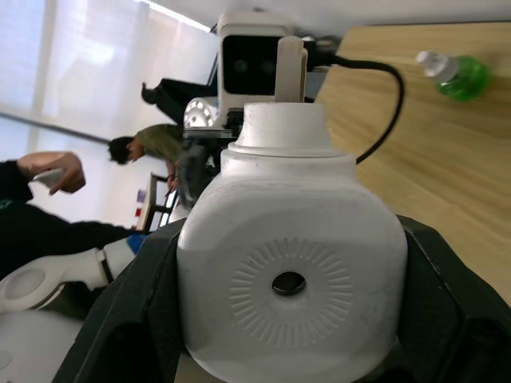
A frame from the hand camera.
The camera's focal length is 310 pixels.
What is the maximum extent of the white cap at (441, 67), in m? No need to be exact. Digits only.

0.04

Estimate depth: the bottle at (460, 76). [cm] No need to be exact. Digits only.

33

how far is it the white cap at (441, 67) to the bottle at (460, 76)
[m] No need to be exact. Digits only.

0.03

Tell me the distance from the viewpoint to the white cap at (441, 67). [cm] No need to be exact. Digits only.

32

